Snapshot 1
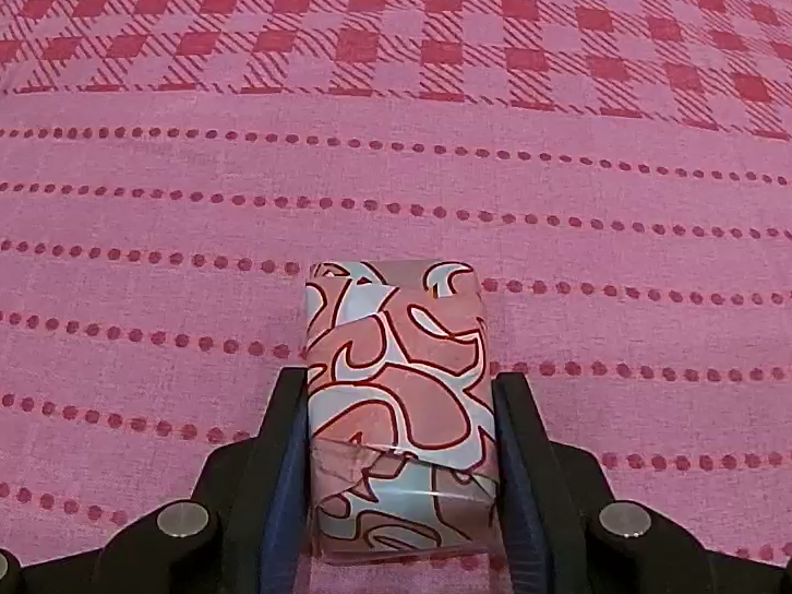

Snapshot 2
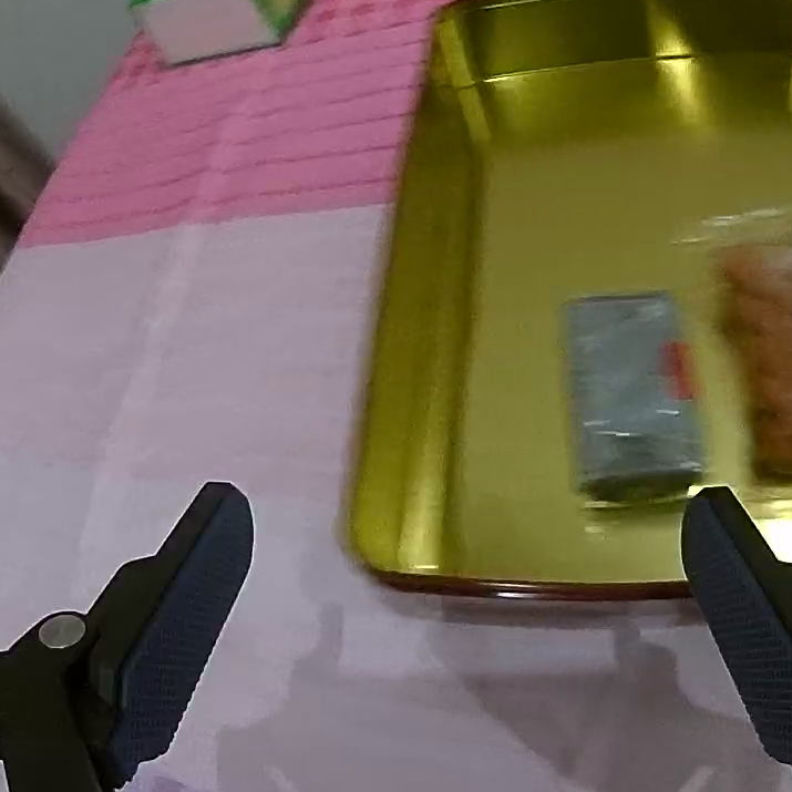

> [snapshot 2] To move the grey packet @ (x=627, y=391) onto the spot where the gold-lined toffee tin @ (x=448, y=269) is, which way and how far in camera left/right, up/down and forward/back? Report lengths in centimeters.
5.1 left; 3.8 up; 6.4 forward
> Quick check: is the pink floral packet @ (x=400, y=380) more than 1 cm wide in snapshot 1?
yes
